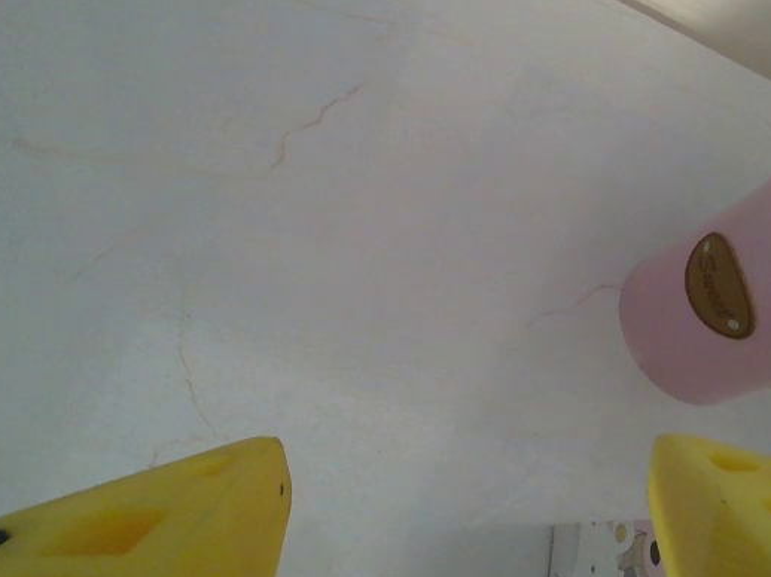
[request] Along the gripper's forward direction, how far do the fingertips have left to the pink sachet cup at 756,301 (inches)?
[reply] Roughly 7.0 in.
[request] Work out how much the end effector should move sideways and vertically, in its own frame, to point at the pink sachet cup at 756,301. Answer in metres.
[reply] Right: 0.143 m, then down: 0.075 m.
